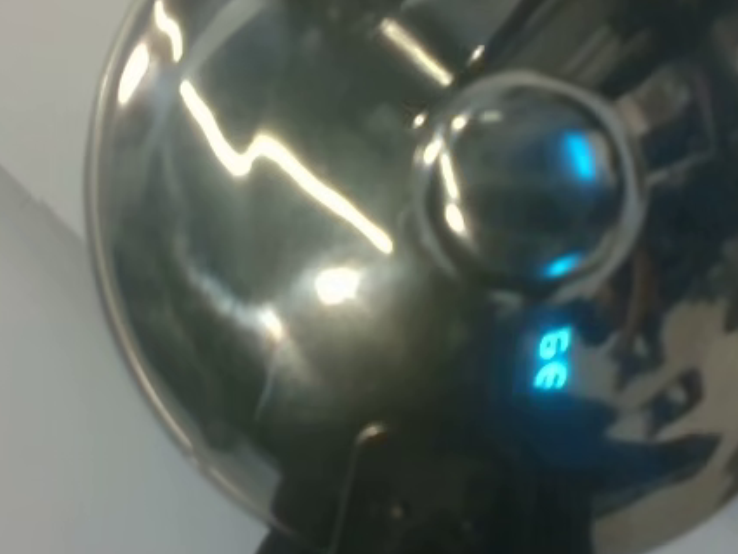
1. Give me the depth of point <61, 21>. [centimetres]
Depth: 36.3 cm.
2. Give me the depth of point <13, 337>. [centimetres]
Depth: 38.7 cm.
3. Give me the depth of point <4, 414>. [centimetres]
Depth: 37.2 cm.
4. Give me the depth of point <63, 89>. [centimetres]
Depth: 37.9 cm.
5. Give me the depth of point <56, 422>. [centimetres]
Depth: 37.6 cm.
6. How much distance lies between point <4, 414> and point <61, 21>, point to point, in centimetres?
13.7 cm
